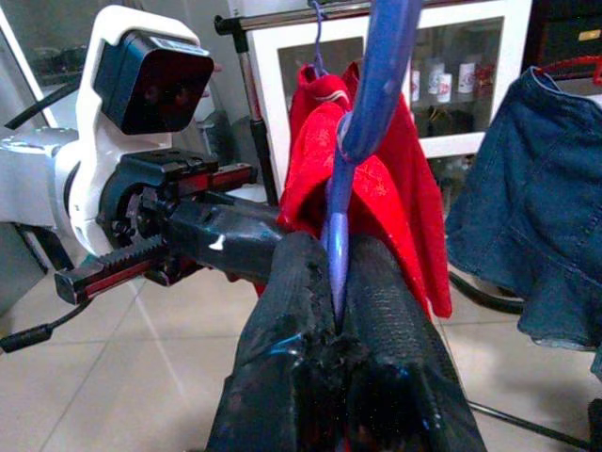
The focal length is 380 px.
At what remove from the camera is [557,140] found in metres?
0.512

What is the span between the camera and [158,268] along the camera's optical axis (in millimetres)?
168

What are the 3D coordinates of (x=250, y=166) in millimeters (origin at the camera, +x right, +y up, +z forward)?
(-26, 33, 221)

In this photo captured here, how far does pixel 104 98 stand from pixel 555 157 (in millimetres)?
577

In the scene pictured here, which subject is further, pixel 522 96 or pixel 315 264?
pixel 522 96

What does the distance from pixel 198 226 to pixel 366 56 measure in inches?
4.18

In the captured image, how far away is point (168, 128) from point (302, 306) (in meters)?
0.141

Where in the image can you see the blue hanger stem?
(361, 103)

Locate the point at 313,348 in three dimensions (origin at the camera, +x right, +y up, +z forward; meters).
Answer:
(0.003, -0.019, 0.058)

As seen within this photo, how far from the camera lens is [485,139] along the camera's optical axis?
621 mm

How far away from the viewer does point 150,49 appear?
14.1cm

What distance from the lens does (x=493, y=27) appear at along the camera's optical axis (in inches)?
37.17

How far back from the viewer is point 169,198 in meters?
0.161

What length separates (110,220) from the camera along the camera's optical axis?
0.170m

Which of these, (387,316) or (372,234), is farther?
(372,234)

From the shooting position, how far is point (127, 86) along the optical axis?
148mm

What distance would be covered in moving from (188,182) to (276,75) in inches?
36.32

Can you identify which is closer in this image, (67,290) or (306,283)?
(306,283)
